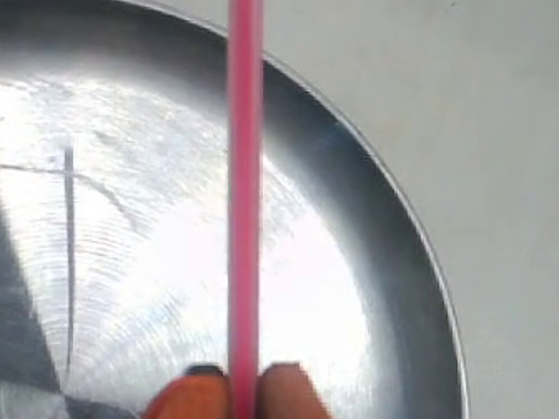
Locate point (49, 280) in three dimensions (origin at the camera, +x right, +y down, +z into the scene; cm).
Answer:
(-7.2, 2.2, 25.5)

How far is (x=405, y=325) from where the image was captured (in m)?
0.281

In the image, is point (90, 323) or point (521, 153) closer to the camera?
point (90, 323)

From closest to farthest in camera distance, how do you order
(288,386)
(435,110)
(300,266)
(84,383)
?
(288,386) → (84,383) → (300,266) → (435,110)

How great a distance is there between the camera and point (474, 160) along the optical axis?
31.5cm

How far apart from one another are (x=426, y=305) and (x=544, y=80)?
0.113 meters

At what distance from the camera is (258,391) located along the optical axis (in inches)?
4.13

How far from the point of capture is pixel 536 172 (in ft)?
1.053

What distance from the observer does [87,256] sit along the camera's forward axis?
0.854ft

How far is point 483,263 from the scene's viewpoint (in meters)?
0.305

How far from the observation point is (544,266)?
312mm

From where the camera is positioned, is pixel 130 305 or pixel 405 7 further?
pixel 405 7

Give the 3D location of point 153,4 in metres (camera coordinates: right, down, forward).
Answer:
(-0.042, -0.069, 0.271)

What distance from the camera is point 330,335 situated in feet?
0.908

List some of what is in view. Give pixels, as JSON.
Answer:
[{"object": "thin pink stick", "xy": [247, 112]}]

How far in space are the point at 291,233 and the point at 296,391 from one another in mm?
176

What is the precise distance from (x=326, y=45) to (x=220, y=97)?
0.052 metres

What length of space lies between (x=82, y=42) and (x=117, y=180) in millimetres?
47
